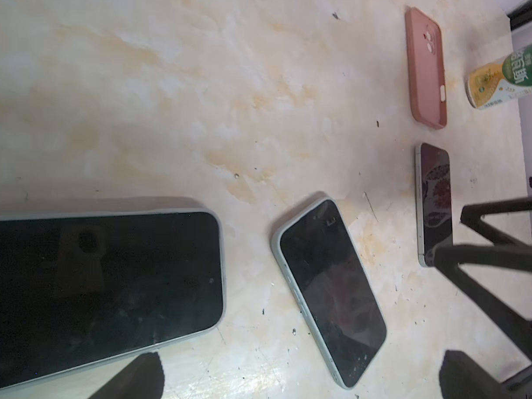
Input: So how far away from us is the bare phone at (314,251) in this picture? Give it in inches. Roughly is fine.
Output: 10 in
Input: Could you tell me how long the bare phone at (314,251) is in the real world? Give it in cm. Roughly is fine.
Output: 15 cm
